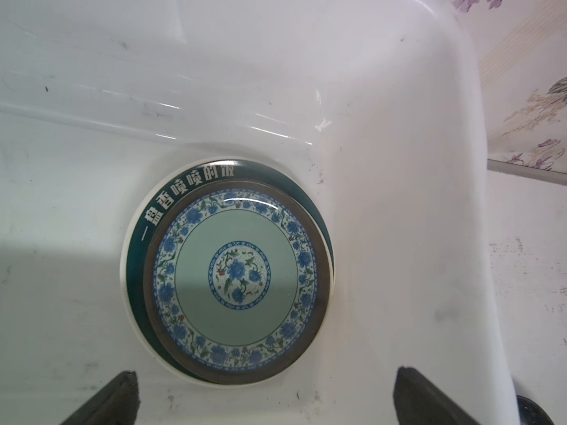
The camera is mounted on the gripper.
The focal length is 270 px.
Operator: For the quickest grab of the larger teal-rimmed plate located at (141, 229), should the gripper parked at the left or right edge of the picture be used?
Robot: left
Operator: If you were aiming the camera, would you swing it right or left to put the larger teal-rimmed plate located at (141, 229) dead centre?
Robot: left
